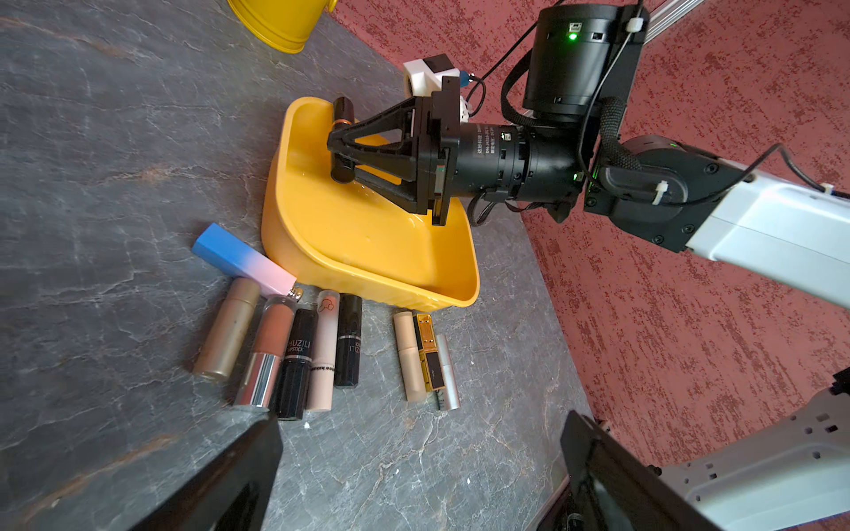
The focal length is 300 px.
from the fingertips to the black lipstick, what's the x, y, z offset in mm? axes are x right, y down, z forward.
(-69, -173, 168)
